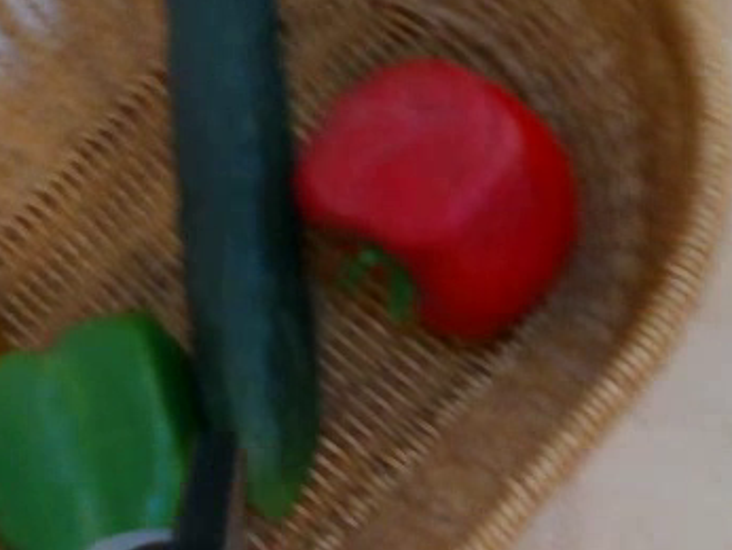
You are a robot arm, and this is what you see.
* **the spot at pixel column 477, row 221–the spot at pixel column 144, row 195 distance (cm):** 14.1
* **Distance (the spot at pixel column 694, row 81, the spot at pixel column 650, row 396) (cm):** 10.5
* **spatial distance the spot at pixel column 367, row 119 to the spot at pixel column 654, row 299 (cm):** 9.6
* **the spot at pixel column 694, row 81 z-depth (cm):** 34.3
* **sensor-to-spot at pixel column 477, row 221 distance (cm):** 35.8
